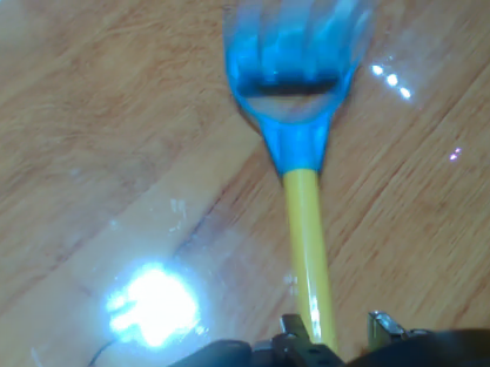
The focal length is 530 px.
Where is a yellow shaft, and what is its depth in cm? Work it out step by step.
Position in the image: (300, 179)
Opposite edges: (291, 263), (325, 259)
Size in the image = √((325 - 291)² + (263 - 259)²) = 34 px
True size ≈ 2.0 cm
Depth = focal length · true size / size in the image = 530 · 2.0 / 34 = 31.2 cm
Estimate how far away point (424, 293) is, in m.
0.31
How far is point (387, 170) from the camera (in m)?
0.33
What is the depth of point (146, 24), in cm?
35.1
